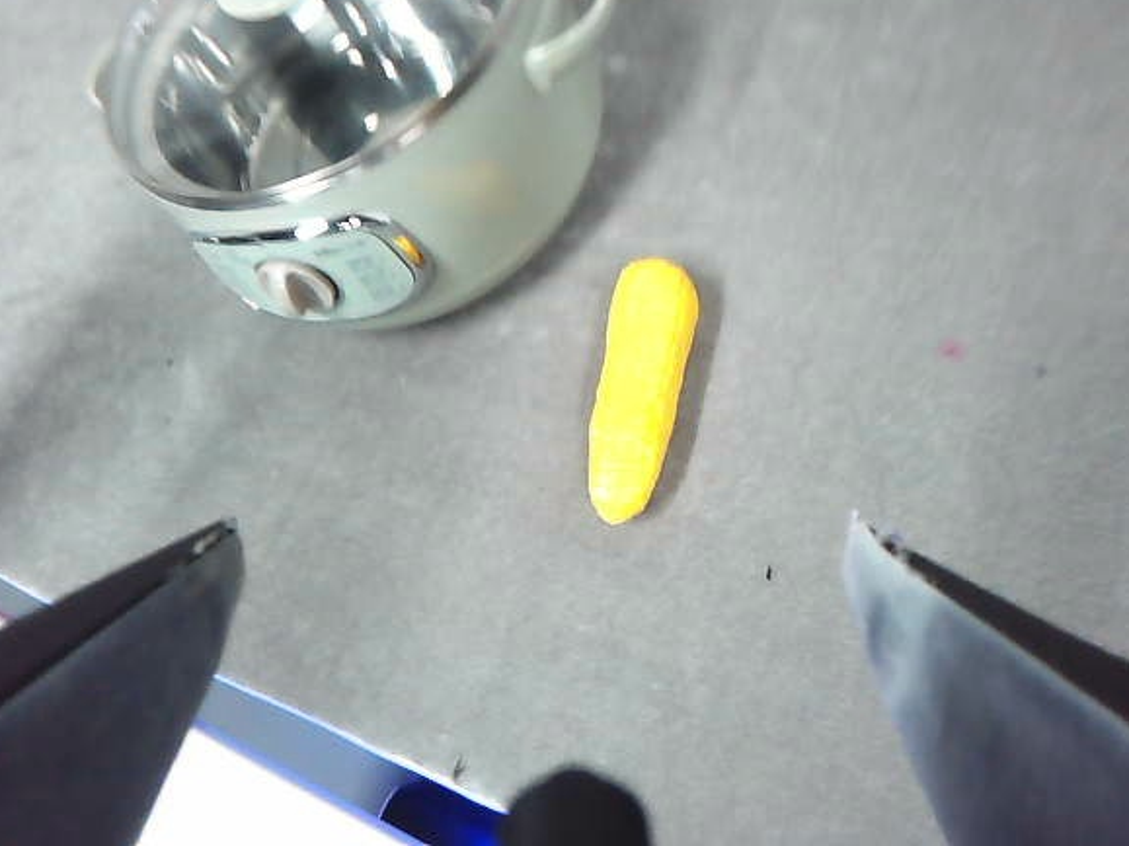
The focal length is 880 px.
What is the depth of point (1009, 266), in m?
0.41
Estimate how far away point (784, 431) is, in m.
0.41
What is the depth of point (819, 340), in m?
0.42
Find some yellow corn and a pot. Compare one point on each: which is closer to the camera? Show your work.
Yellow corn: pixel (654, 310), depth ≈ 41.4 cm
Pot: pixel (350, 94), depth ≈ 52.8 cm
Depths: 41.4 < 52.8
Closer: yellow corn
